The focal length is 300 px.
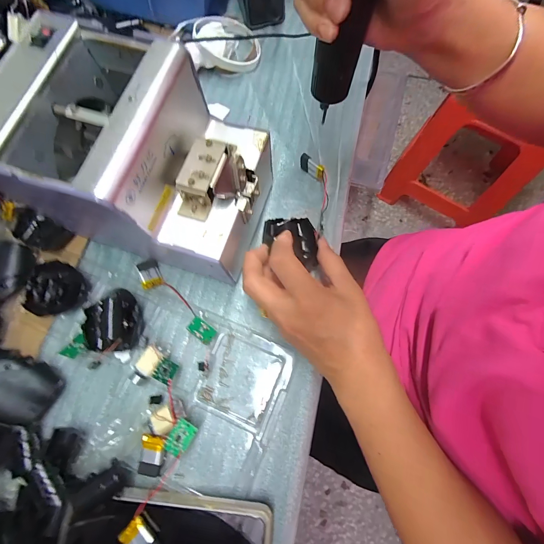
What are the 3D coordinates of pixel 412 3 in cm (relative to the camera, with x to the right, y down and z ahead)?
(8.8, -16.8, 18.5)

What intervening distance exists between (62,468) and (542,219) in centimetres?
40.9

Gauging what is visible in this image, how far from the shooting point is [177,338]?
0.952 feet

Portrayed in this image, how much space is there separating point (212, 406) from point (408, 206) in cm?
104.9

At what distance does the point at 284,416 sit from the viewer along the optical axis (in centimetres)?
26.8

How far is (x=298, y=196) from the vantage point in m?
0.331

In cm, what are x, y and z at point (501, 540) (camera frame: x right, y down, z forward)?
(15.2, 17.8, 19.7)

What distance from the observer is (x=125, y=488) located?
240mm

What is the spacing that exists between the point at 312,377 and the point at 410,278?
0.540ft

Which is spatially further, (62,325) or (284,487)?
(62,325)

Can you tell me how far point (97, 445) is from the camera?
26.0 centimetres

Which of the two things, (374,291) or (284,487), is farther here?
(374,291)

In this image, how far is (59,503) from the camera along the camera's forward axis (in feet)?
0.780

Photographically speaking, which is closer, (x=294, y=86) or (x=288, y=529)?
(x=288, y=529)

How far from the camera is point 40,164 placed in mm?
217

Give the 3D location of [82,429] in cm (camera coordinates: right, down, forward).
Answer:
(-17.4, 14.5, 27.2)

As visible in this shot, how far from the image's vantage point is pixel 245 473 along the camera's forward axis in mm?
258

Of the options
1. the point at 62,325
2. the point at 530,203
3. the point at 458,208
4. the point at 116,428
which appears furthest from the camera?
the point at 530,203

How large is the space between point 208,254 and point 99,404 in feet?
0.607

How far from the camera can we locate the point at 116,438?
262 mm

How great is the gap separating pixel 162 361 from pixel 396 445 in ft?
0.660

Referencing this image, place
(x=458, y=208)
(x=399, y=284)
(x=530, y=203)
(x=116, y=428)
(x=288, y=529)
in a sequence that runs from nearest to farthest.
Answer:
(x=288, y=529) < (x=116, y=428) < (x=399, y=284) < (x=458, y=208) < (x=530, y=203)

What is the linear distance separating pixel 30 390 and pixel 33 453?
5.6cm
